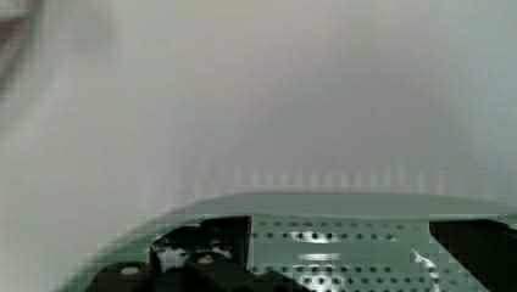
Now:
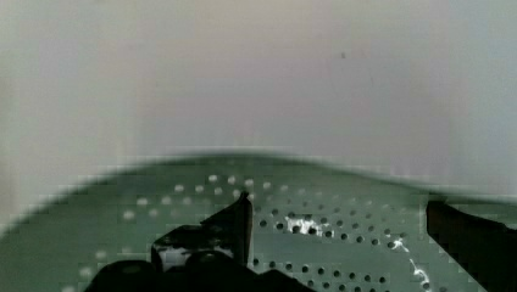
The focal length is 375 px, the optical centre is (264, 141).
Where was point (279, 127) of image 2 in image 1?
hidden
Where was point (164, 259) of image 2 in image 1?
on the gripper
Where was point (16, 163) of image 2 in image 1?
out of view
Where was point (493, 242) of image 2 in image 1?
on the gripper
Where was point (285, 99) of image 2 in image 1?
hidden
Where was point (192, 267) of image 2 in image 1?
on the gripper
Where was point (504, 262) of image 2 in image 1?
on the gripper
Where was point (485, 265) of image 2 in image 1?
on the gripper
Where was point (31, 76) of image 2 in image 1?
out of view
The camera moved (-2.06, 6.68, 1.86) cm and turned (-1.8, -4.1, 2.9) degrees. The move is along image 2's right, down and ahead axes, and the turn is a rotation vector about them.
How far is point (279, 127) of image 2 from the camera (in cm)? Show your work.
Match in image 1: hidden, so can't triangulate
Depth ≈ 17.9 cm
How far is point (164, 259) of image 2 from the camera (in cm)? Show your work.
Match in image 1: it moves with the camera, so can't triangulate
Depth ≈ 10.4 cm
